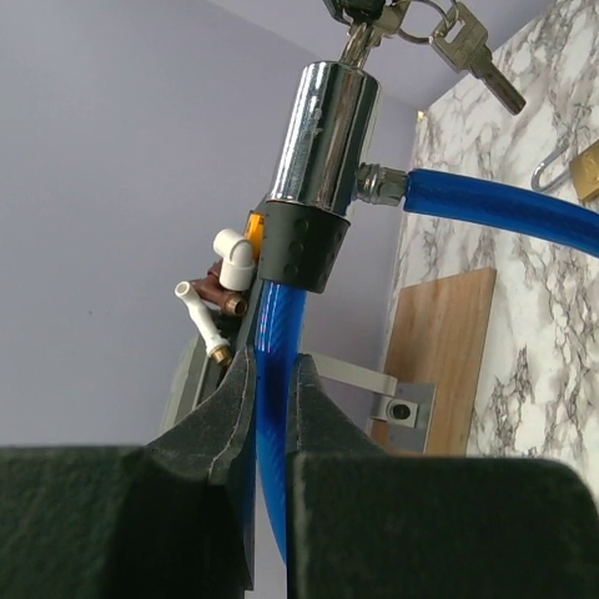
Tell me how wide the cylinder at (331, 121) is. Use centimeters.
About 2.2 cm.
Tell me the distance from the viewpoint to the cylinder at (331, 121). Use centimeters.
Its depth is about 12.8 cm.
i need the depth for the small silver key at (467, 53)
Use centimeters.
Around 15.7 cm.
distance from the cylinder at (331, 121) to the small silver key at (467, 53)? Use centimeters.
~6.4 cm
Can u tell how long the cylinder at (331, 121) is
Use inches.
Roughly 1.5 in.
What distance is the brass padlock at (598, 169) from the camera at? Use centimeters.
That's 55.5 cm.
